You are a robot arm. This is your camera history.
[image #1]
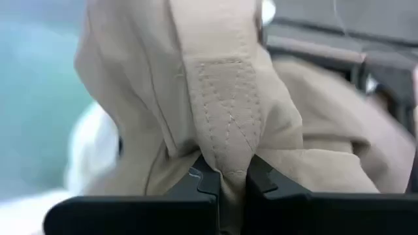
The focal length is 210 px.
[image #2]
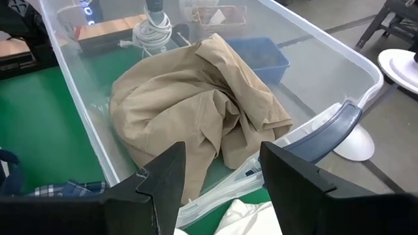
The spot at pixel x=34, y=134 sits 17.8 inches from the camera.
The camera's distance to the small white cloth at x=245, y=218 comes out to 13.9 inches.
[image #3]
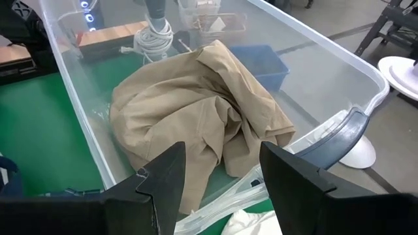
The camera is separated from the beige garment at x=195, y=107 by 13.2 inches.
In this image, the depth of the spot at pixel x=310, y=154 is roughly 6.6 inches.
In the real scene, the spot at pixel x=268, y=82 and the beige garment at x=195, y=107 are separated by 6.1 inches, point to point.
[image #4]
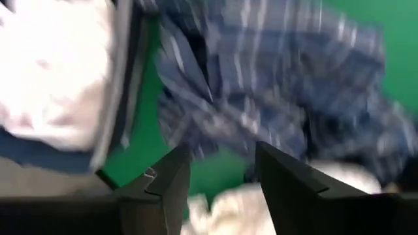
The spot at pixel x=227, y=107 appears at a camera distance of 10.5 inches.
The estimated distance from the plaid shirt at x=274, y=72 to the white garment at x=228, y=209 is 8.6 inches.
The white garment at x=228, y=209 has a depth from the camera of 13.1 inches.
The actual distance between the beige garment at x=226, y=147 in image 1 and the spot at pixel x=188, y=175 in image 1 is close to 0.7 inches.
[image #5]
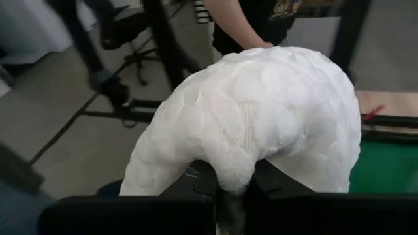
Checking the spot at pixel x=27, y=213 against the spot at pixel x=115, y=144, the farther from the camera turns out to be the spot at pixel x=115, y=144.
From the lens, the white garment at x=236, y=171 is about 2.8 inches away.
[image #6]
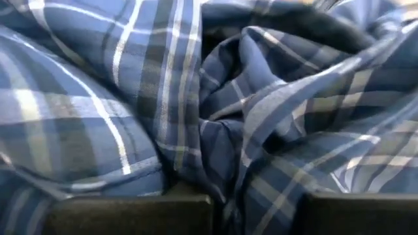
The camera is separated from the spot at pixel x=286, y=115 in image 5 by 3.2 inches.
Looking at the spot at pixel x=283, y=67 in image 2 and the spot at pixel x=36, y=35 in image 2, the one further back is the spot at pixel x=36, y=35 in image 2.
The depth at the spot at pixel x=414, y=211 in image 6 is 1.4 inches.
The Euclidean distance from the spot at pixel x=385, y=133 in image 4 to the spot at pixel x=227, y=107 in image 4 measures 7.9 inches.
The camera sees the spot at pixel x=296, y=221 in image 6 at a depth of 1.7 inches.
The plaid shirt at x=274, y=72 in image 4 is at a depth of 10.4 inches.
